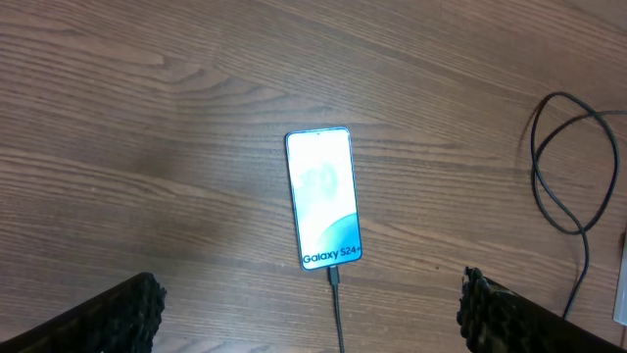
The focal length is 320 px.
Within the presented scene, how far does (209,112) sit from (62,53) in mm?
142

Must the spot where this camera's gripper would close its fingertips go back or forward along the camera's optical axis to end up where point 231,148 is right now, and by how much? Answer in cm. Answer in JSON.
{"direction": "forward", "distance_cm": 24.8}

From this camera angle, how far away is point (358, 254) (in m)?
0.377

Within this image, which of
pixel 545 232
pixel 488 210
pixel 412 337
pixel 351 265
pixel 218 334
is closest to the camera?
pixel 218 334

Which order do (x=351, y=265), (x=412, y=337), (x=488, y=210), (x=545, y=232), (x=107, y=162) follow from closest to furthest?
(x=107, y=162) < (x=351, y=265) < (x=412, y=337) < (x=488, y=210) < (x=545, y=232)

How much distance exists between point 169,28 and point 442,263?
42.5cm

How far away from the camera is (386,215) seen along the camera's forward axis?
0.396 meters

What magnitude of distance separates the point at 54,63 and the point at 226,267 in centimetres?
25.9

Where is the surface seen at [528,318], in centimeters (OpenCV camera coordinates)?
(4.7, 3.1, 6.9)

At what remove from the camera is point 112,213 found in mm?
314

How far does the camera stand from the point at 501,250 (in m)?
0.448

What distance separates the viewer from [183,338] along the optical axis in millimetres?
335

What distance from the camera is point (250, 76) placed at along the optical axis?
34.7 centimetres

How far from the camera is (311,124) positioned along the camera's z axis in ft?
1.204

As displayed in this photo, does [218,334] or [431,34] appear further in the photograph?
[431,34]

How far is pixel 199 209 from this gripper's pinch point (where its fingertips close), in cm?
26.9

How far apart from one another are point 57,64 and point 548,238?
64.8cm

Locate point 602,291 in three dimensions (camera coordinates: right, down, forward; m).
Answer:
(0.461, 0.184, 0.505)

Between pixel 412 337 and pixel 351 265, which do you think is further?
pixel 412 337

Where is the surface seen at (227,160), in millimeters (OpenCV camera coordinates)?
(-93, -18, 343)

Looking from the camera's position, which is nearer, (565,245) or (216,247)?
(216,247)

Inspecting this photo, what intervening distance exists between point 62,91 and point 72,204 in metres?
0.108

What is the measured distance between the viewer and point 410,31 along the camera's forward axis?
0.400 meters

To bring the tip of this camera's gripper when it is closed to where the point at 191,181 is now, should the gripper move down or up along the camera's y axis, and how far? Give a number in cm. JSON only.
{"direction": "up", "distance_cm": 2.9}

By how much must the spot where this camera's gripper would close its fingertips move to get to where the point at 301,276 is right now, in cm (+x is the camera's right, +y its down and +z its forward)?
(-1.4, 8.1, 27.3)

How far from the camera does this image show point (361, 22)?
0.381 metres

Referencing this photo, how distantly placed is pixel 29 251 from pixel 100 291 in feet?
0.237
